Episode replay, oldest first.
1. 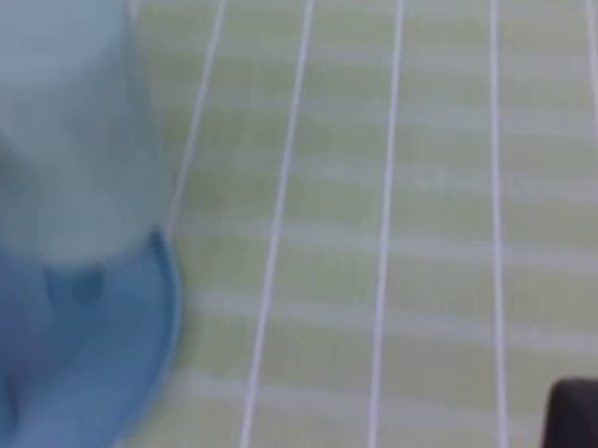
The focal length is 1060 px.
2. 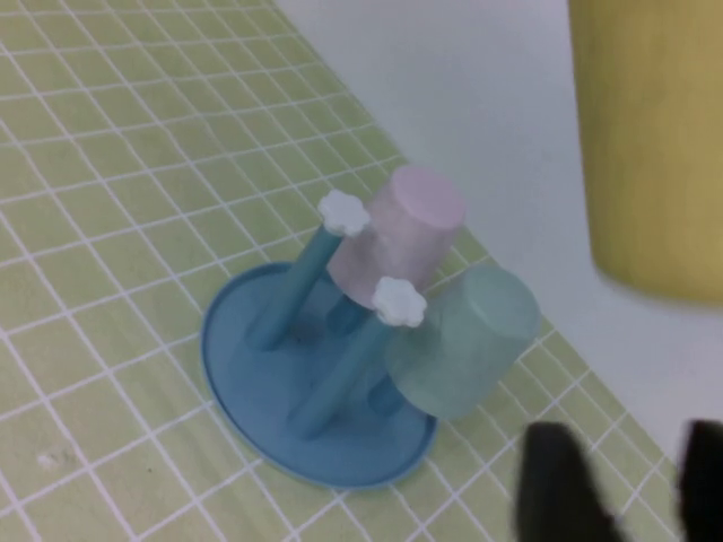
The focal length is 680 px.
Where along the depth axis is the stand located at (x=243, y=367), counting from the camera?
47cm.
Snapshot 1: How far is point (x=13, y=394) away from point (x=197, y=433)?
8cm.
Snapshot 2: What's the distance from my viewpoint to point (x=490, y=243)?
70cm.
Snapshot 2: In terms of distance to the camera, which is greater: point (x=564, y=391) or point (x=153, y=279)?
Point (x=564, y=391).
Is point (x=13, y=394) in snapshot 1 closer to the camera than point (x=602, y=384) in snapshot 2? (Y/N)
Y.
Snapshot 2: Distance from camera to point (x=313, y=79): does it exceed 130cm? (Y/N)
N.
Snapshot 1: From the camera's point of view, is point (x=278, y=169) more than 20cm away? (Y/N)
Y.
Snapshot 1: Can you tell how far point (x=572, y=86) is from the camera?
56cm.
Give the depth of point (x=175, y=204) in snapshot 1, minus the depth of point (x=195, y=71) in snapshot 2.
-17cm.
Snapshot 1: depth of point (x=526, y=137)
53cm.
